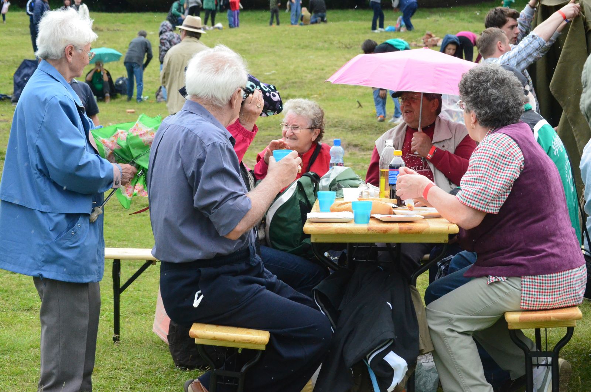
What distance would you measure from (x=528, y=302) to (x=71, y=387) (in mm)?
2184

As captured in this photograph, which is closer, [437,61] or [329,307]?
[329,307]

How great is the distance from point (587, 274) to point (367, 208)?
4.73 ft

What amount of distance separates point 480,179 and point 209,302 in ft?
4.22

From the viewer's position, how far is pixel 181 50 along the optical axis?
7.91 meters

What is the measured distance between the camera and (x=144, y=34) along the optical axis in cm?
1572

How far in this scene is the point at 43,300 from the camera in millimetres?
2965

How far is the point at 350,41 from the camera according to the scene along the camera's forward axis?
2120 cm

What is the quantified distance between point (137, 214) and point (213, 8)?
19.0 m

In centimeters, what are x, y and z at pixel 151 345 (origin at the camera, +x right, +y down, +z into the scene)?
(-95, 99, 408)

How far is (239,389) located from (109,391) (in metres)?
1.00

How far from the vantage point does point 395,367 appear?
9.11ft

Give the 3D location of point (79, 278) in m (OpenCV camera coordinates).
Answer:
(-1.02, 0.39, 2.93)

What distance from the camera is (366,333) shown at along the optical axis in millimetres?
2830

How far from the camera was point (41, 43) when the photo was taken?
2994 mm

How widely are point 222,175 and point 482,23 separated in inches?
929

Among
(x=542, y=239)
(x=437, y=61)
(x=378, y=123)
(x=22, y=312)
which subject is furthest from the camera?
(x=378, y=123)

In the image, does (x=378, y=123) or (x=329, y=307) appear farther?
(x=378, y=123)

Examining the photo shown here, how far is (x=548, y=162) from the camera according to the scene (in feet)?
9.15

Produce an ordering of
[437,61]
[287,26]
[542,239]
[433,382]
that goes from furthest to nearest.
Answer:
[287,26], [437,61], [433,382], [542,239]

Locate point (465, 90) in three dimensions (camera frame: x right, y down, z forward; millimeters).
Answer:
(801, -496, 2918)

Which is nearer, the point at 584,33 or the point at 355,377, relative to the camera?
the point at 355,377

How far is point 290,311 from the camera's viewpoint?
9.07 feet
